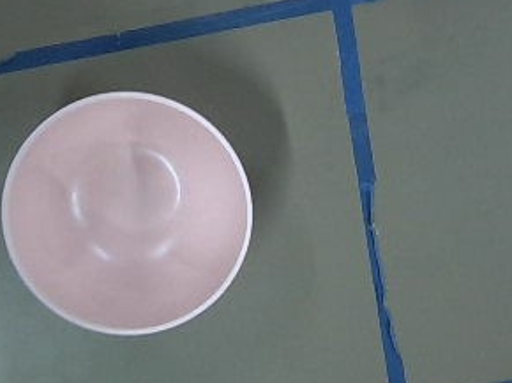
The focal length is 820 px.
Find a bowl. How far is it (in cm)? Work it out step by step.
Pixel: (128, 195)
Edges: (2, 213), (251, 213)
Apparent size = 251 - 2 = 249 px
True size: about 13.4 cm
Distance = focal length * true size / apparent size = 820 * 13.4 / 249 = 44.1 cm
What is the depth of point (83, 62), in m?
0.472
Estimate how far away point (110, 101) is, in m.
0.451
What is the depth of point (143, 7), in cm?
46.6
